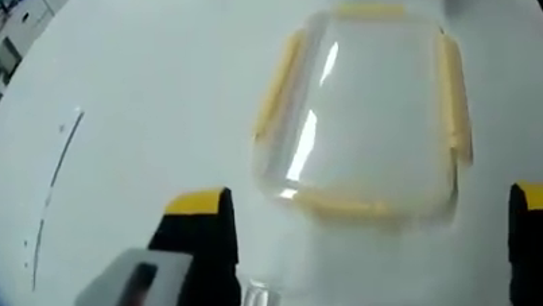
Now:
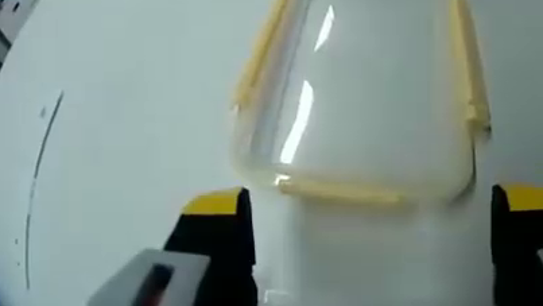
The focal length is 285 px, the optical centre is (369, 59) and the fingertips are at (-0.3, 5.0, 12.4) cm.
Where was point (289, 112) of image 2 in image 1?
[298, 139]
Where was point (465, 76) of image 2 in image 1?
[449, 110]
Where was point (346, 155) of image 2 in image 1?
[346, 174]
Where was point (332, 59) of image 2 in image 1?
[337, 94]
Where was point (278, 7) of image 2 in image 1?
[291, 50]
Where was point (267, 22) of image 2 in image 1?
[282, 63]
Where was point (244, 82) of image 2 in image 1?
[262, 116]
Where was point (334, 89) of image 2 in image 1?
[338, 120]
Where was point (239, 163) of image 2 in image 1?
[258, 183]
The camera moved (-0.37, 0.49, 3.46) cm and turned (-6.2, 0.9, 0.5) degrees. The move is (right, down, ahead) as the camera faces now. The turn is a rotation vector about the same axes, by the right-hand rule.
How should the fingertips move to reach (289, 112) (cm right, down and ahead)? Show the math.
In image 1: (298, 139)
Lens distortion: small
With the camera's turn undone = (298, 139) rotated by (6.2, -0.9, -0.5) degrees = (296, 107)
Shift in x = 296 - 289 = 7 px, too small to triangulate
Estimated depth ~ 17.7 cm
Right of the camera ~ -5.2 cm
Down from the camera ~ 3.4 cm
Offset = (right, down, depth) - fingertips = (-5.2, 3.4, 17.7) - (-0.3, 5.0, 12.4) = (-4.9, -1.6, 5.3) cm
Is that point where the fingertips would close? no
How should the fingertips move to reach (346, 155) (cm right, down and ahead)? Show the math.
In image 1: (346, 174)
Lens distortion: too large to triangulate
Estimated depth ~ 15.9 cm
Right of the camera ~ -1.3 cm
Down from the camera ~ 5.6 cm
Offset = (right, down, depth) - fingertips = (-1.3, 5.6, 15.9) - (-0.3, 5.0, 12.4) = (-1.0, 0.6, 3.5) cm
Is that point where the fingertips would close? no
